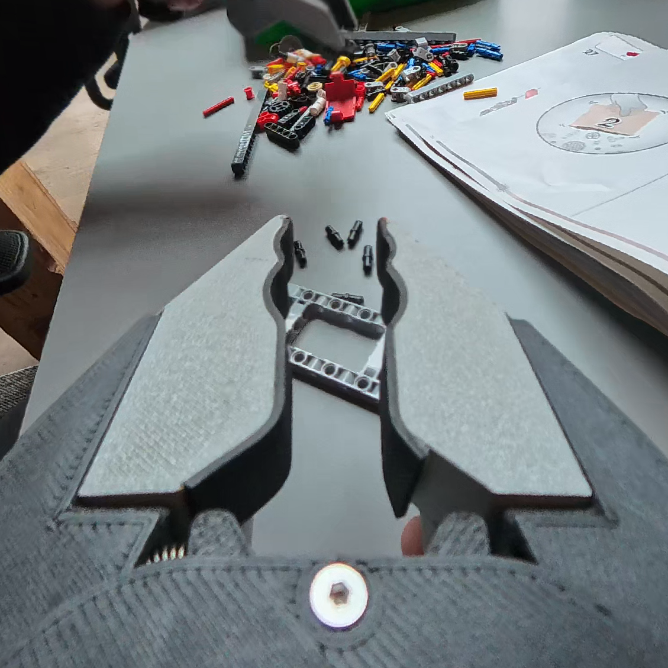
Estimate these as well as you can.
The direct distance between the surface at column 76, row 102 and the small black pins at column 356, row 233 works out to 275.3 centimeters.
From the viewpoint of this photo, the surface at column 599, row 247 is 18.7 centimeters away.
Along the camera's viewing axis, the small black pins at column 356, row 233 is 25.9 centimeters out.
The surface at column 76, row 162 sits 190.6 centimeters from the camera.
Between the surface at column 267, row 551 and the surface at column 320, row 348, the distance is 8.4 centimeters.
The z-distance from the camera to the surface at column 582, row 423 is 7.6 centimeters.
The z-distance from the camera to the surface at column 267, row 551 is 17.7 centimeters.
The estimated depth of the surface at column 320, row 348 from the camera is 22.3 centimeters.
